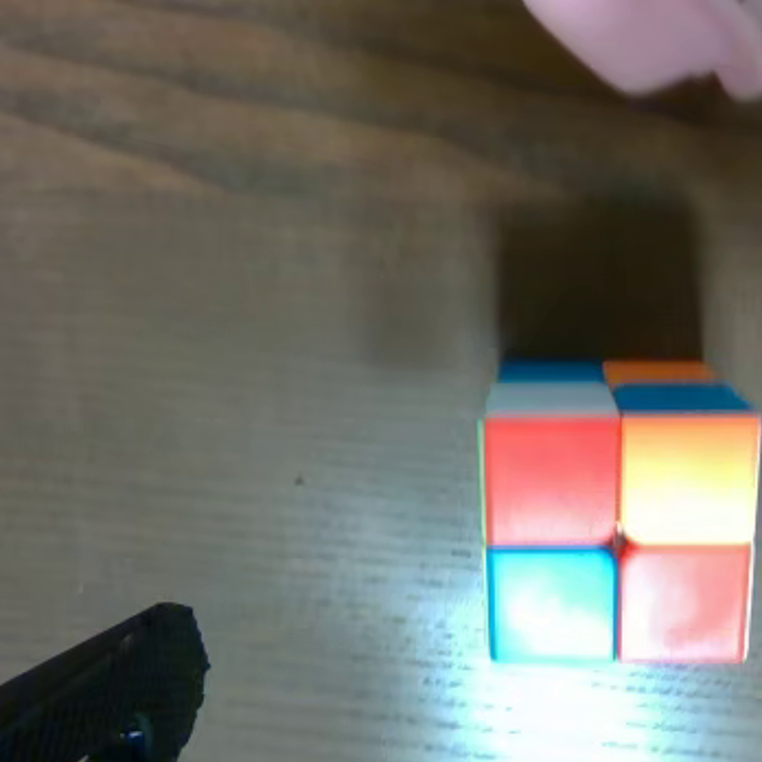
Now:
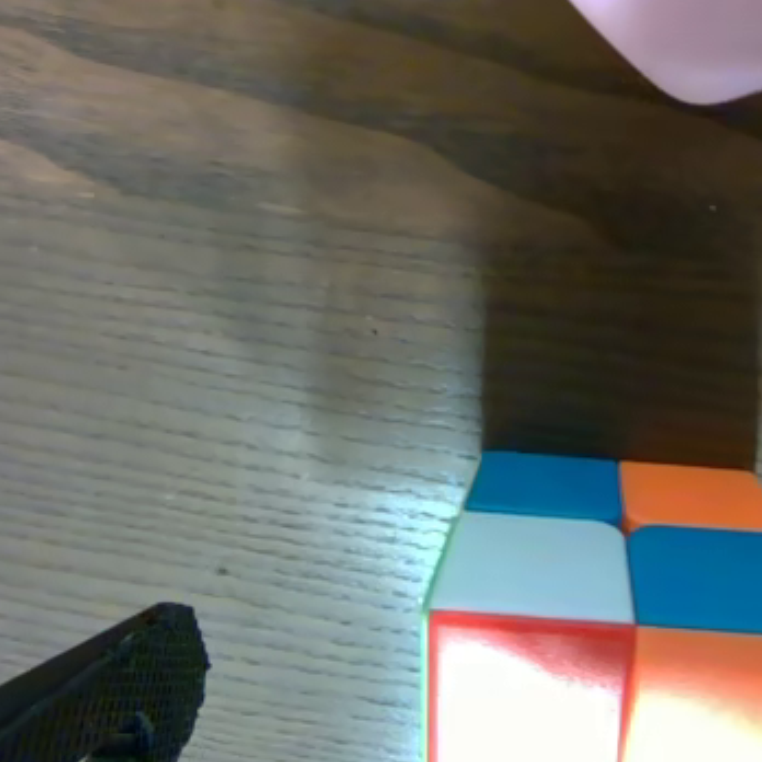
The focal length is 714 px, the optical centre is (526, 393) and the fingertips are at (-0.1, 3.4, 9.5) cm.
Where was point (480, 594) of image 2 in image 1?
[516, 410]
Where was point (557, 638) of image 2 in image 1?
[569, 431]
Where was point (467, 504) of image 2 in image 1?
[497, 383]
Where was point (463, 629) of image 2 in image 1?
[506, 430]
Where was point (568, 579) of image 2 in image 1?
[572, 399]
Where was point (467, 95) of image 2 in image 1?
[476, 104]
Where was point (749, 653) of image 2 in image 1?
[696, 427]
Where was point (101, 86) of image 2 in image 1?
[212, 113]
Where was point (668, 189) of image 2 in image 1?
[624, 163]
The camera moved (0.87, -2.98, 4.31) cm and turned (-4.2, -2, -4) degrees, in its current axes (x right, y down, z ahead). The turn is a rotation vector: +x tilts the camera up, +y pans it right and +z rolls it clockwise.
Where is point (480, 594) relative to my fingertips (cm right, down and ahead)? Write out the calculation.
Same point in image 1: (516, 410)
Lens distortion: small
With the camera's turn undone = (516, 410) rotated by (4.2, 2, 4) degrees = (542, 358)
Disparity in y = 358 - 594 = -236 px
Pixels from centre = 358 - 393 = -35 px
Depth = (focal length * move down - pixels from centre * move ahead) / disparity = (714 * (-2.98) - (-35) * 4.31) / (-236) = (-2127.72 - (-150.85)) / (-236) = -1976.87 / (-236) = 8.4 cm
Right of the camera = (x - centre x) * depth / focal length = (480 - 526) * 8.4 / 714 = -0.5 cm
Down from the camera = (y - centre y) * depth / focal length = (594 - 393) * 8.4 / 714 = 2.4 cm
Offset = (right, down, depth) - fingertips = (-0.5, 2.4, 8.4) - (-0.1, 3.4, 9.5) = (-0.4, -1.0, -1.1) cm
Between the fingers? maybe
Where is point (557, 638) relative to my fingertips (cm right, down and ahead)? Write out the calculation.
Same point in image 1: (569, 431)
Lens distortion: small
With the camera's turn undone = (569, 431) rotated by (4.2, 2, 4) degrees = (593, 382)
Disparity in y = 382 - 638 = -256 px
Pixels from centre = 382 - 393 = -11 px
Depth = (focal length * move down - pixels from centre * move ahead) / disparity = (714 * (-2.98) - (-11) * 4.31) / (-256) = (-2127.72 - (-47.41)) / (-256) = -2080.31 / (-256) = 8.1 cm
Right of the camera = (x - centre x) * depth / focal length = (557 - 526) * 8.1 / 714 = 0.4 cm
Down from the camera = (y - centre y) * depth / focal length = (638 - 393) * 8.1 / 714 = 2.8 cm
Offset = (right, down, depth) - fingertips = (0.4, 2.8, 8.1) - (-0.1, 3.4, 9.5) = (0.5, -0.6, -1.4) cm
Between the fingers? maybe
